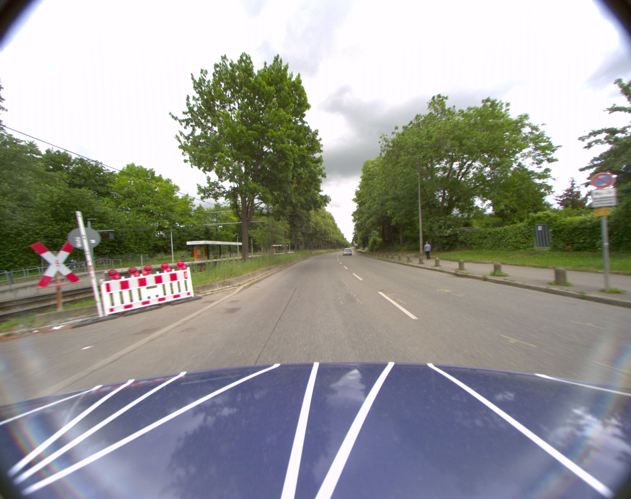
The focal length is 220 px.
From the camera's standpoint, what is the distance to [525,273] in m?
10.6

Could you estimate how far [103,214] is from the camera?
2151cm

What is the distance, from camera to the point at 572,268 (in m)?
9.98

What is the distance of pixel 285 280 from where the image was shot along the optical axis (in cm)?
1216

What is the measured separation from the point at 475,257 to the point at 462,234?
540 cm

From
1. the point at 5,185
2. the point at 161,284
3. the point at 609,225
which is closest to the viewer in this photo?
the point at 161,284

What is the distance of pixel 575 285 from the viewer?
25.3 feet

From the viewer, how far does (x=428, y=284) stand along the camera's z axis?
9686 millimetres

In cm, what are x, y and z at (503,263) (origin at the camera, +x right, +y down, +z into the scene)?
(1131, 70, 1345)

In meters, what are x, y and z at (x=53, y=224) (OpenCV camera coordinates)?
(-22.15, -2.30, 18.63)

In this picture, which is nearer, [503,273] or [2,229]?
[503,273]

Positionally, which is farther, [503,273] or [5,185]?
[5,185]

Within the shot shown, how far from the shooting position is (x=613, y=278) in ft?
27.1

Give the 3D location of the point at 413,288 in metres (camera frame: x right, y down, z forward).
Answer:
(3.87, 1.46, 8.81)

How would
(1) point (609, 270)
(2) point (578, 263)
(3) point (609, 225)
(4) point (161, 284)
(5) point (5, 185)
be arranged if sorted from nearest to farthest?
(4) point (161, 284)
(1) point (609, 270)
(3) point (609, 225)
(2) point (578, 263)
(5) point (5, 185)

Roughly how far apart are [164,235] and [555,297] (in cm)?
4448

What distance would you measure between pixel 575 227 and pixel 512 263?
15.5 ft

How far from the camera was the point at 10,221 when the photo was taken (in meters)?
16.5

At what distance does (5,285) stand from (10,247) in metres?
4.39

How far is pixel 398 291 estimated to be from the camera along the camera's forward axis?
27.0 feet

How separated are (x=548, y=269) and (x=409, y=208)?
18519mm

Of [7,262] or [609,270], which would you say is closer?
[609,270]

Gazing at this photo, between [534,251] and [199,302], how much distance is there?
22.1m
